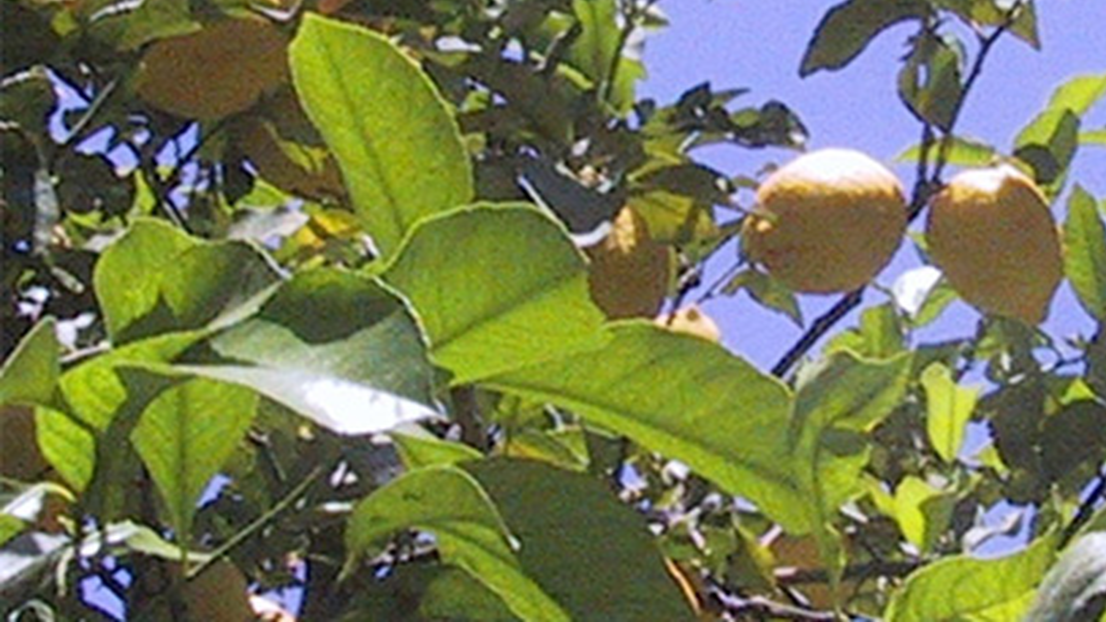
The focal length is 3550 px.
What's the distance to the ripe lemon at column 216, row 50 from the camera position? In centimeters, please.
158 cm

